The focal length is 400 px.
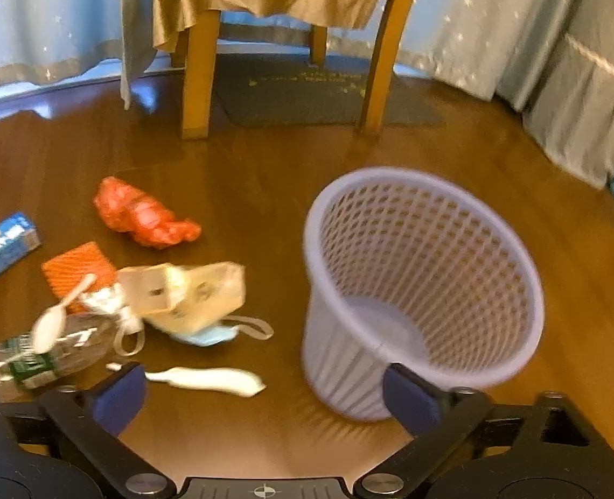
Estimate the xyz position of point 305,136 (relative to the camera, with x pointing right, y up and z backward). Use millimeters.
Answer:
(1, 231, -836)

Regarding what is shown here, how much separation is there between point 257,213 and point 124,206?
0.213m

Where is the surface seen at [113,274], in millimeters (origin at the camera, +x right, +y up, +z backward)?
(-256, -32, -515)

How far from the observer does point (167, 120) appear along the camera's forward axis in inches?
30.89

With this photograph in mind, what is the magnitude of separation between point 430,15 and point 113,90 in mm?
880

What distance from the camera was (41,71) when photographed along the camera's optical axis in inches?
29.55

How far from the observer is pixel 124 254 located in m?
0.558

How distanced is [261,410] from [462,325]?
25.8 cm

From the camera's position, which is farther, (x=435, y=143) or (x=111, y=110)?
(x=435, y=143)

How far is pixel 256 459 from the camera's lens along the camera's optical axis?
42.2cm

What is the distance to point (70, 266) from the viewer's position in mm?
501

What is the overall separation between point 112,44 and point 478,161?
0.915m

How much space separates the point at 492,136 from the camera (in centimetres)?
105.9

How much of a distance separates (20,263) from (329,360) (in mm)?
459

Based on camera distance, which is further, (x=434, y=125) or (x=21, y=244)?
(x=434, y=125)

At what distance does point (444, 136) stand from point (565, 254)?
1.339 feet

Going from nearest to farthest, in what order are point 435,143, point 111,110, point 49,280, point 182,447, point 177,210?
point 182,447 < point 49,280 < point 177,210 < point 111,110 < point 435,143

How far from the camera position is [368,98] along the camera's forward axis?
0.818m

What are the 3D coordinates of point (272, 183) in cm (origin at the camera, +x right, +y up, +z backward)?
(-5.8, 11.5, -72.1)

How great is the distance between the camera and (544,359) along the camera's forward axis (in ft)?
1.995

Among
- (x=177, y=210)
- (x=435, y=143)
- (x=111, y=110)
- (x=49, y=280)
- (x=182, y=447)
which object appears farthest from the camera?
(x=435, y=143)

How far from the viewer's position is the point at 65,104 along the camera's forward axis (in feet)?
2.531

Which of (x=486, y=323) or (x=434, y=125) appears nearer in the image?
(x=486, y=323)
